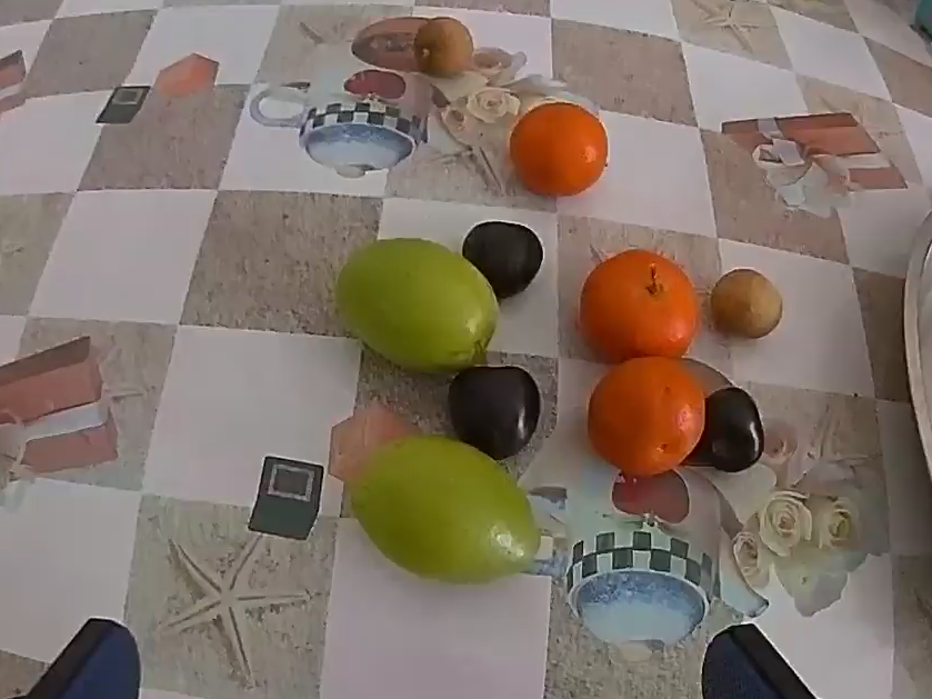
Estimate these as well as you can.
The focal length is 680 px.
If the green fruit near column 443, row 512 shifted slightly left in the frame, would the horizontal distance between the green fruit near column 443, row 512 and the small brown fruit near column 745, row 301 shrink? No
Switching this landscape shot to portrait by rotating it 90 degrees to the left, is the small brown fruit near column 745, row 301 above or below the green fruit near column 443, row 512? Above
